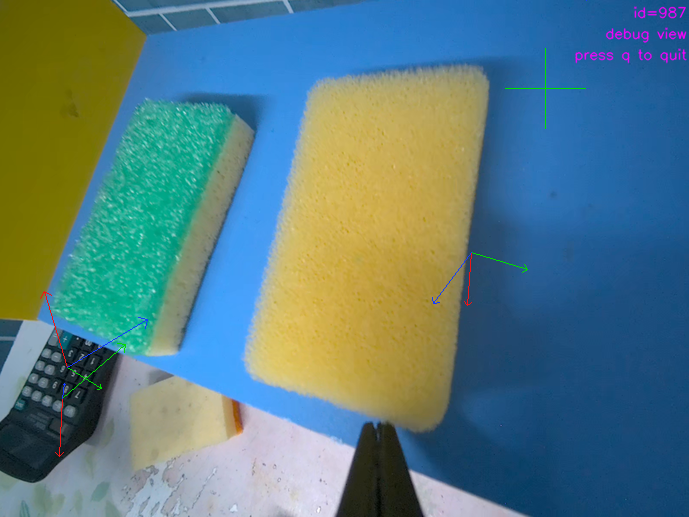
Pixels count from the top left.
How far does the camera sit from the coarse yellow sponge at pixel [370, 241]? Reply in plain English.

Its depth is about 0.096 m.

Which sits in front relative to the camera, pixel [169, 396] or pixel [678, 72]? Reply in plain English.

I'd say pixel [678, 72].

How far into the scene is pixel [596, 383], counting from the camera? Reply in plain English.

It's about 0.082 m away.

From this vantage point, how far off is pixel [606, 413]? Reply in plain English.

About 0.079 m.

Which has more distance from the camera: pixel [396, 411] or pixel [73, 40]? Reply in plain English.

Pixel [73, 40] is deeper.

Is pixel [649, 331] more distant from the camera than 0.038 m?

Yes

